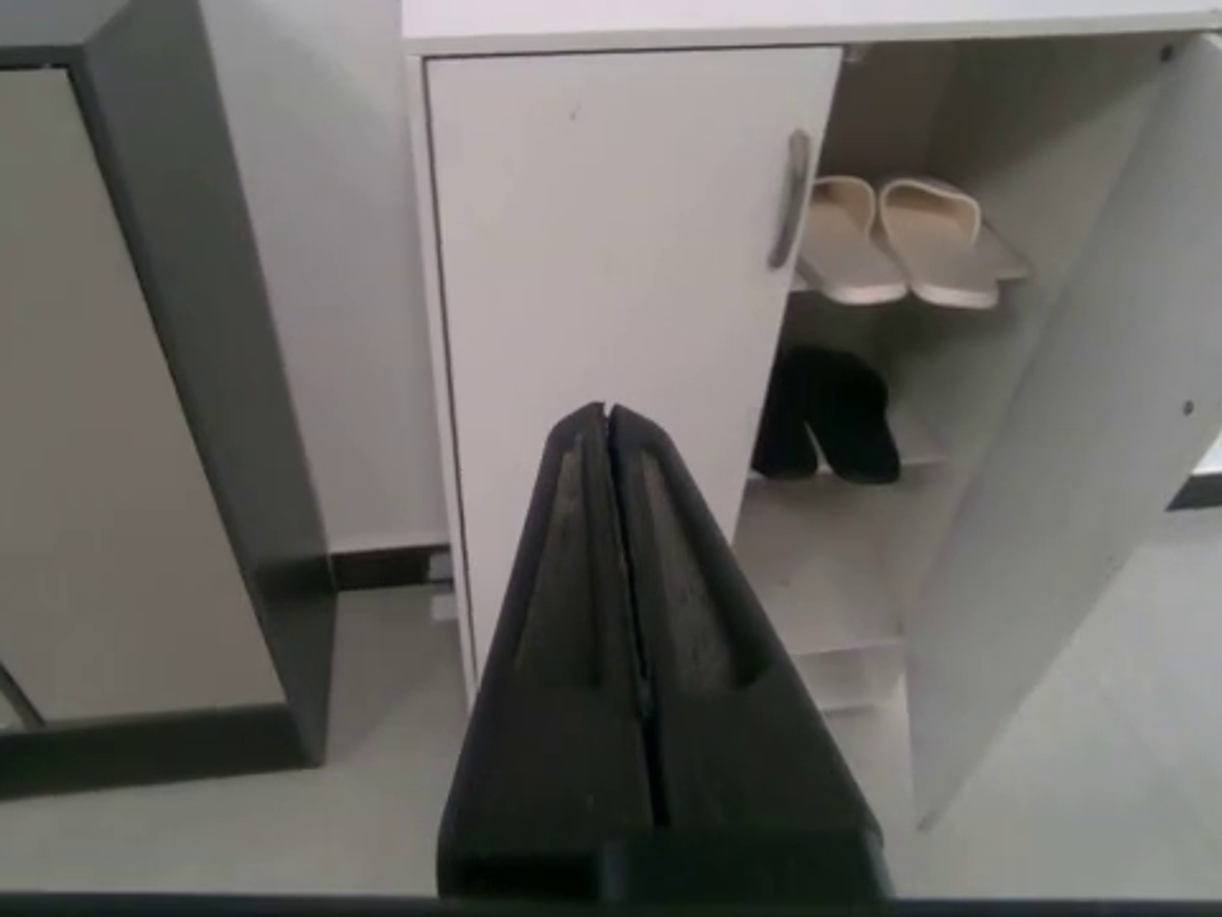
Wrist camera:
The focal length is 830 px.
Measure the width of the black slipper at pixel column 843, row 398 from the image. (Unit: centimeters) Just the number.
8.3

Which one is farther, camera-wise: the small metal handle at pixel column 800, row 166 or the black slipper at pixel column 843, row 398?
black slipper

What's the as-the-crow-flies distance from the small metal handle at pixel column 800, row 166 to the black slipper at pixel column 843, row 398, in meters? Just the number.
0.376

